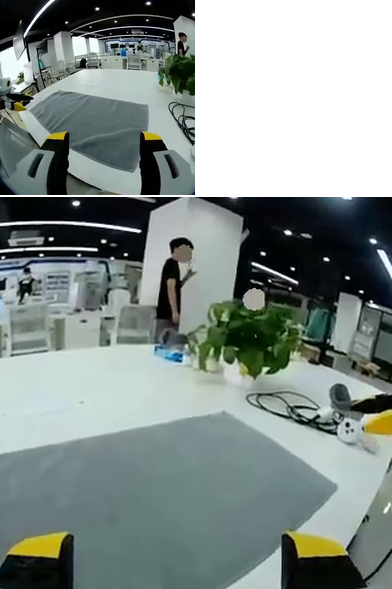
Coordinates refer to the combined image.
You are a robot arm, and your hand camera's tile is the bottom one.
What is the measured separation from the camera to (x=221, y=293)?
12.047ft

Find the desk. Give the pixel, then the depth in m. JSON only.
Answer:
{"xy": [28, 398], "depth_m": 0.559}

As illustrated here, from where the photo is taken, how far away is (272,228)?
12.371 ft

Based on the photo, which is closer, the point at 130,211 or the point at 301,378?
the point at 301,378

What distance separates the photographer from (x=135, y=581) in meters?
0.204

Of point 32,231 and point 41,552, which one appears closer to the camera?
point 41,552

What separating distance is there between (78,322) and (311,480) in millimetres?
2754

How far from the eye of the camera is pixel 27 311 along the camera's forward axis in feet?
7.189

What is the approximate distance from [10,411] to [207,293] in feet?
11.262

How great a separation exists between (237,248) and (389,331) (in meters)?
4.606

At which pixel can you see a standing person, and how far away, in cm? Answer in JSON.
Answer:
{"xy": [170, 289], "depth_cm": 248.4}

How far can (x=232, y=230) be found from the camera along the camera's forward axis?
344.4 centimetres

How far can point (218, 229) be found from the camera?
10.882 feet

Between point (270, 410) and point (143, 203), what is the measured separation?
4.701 meters

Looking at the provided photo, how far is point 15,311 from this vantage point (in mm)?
2101

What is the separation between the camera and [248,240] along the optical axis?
380.2 cm

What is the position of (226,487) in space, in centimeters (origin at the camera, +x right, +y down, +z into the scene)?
(4.8, 14.5, 37.7)

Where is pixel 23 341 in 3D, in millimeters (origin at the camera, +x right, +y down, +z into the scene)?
(-1778, -581, 2209)

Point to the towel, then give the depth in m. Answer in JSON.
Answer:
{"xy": [113, 508], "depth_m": 0.297}

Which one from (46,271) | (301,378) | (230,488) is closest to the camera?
(230,488)
